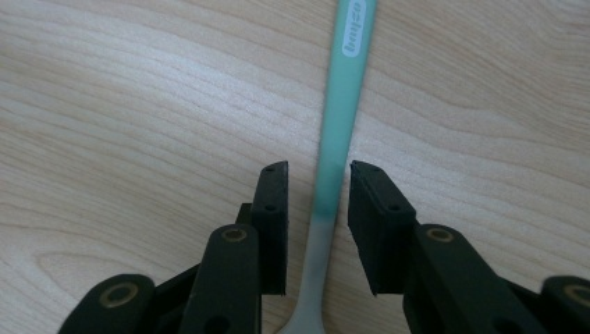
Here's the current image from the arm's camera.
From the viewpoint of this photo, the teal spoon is 4.7 inches away.
